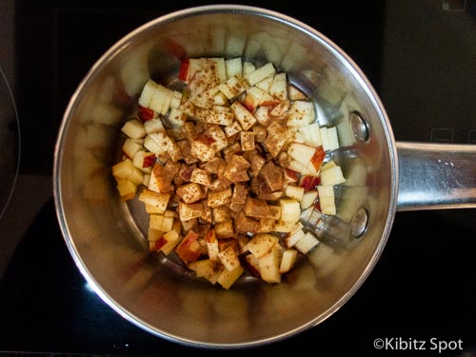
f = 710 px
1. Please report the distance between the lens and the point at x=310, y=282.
around 14.6 inches
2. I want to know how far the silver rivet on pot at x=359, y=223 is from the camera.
around 14.5 inches
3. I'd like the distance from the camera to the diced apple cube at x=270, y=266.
around 14.8 inches
